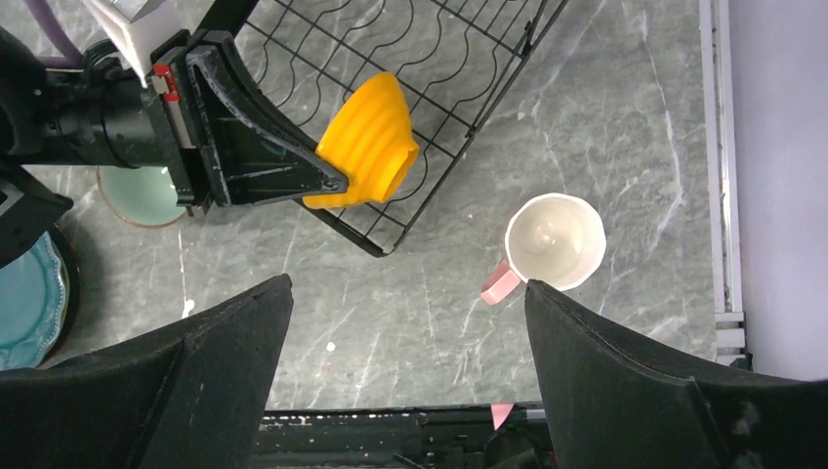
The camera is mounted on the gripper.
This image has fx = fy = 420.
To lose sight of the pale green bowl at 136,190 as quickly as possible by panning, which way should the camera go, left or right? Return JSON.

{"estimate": "right"}

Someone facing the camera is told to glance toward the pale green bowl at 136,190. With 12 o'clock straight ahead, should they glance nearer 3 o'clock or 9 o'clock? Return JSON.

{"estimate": "3 o'clock"}

